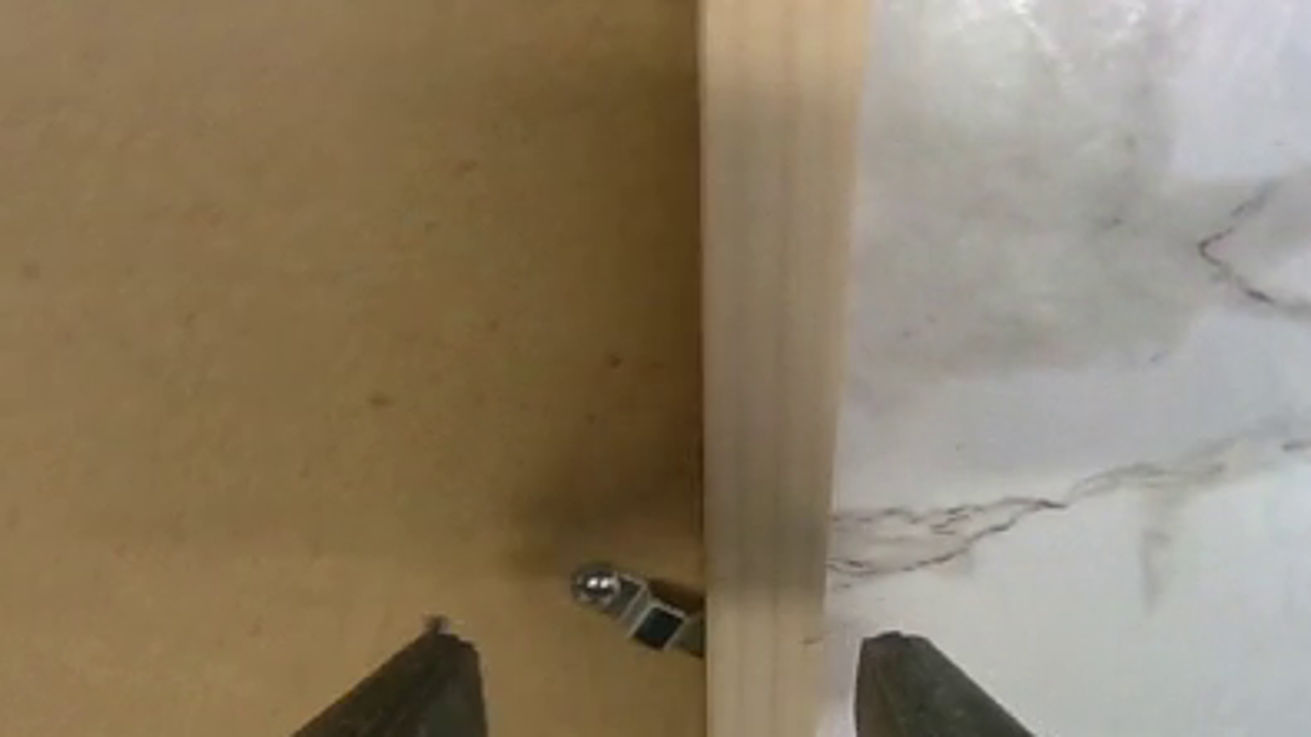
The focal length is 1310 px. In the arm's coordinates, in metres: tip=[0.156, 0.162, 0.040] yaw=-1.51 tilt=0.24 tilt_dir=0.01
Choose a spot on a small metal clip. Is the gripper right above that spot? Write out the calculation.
Small metal clip: pixel (662, 615)
Spot straight below the gripper: (675, 521)
Error right in the image ~ -0.003 m
Error up in the image ~ -0.017 m
Image right, in the arm's axes = (cos(yaw), sin(yaw)) = (cos(-1.51), sin(-1.51)) = (0.061, -0.998)
Image up, in the arm's axes = (-sin(yaw), cos(yaw)) = (0.998, 0.061)
Move = error right * image right + error up * image up = -0.003 * (0.061, -0.998) + (-0.017) * (0.998, 0.061) = (-0.017, 0.002) m
Goal = tip + move = (0.156, 0.162) + (-0.017, 0.002) = (0.139, 0.164) m
Distance to move = sqrt((-0.017)**2 + 0.002**2) = 0.017 m
Lined up (within 0.02 m)? 0.017 < 0.02, so yes
